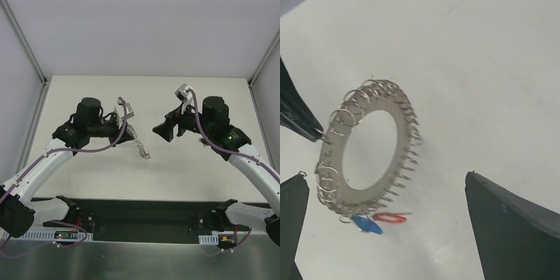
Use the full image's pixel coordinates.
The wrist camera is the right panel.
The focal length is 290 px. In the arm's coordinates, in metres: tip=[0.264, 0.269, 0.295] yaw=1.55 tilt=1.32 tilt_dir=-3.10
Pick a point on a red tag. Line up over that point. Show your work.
Red tag: pixel (390, 218)
Going straight down, the gripper lands at: (433, 243)
Offset right in the picture: about -0.061 m
Offset up in the picture: about 0.036 m
Picture right, in the arm's axes = (cos(yaw), sin(yaw)) = (cos(1.55), sin(1.55)) = (0.021, 1.000)
Picture up, in the arm's axes = (-sin(yaw), cos(yaw)) = (-1.000, 0.021)
Move = offset right * picture right + offset up * picture up = -0.061 * (0.021, 1.000) + 0.036 * (-1.000, 0.021) = (-0.037, -0.060) m
Goal = tip + move = (0.264, 0.269) + (-0.037, -0.060) = (0.227, 0.209) m
Length of the move = sqrt((-0.037)^2 + (-0.060)^2) = 0.070 m
Lined up before moving (within 0.02 m)? 0.070 >= 0.02, so no
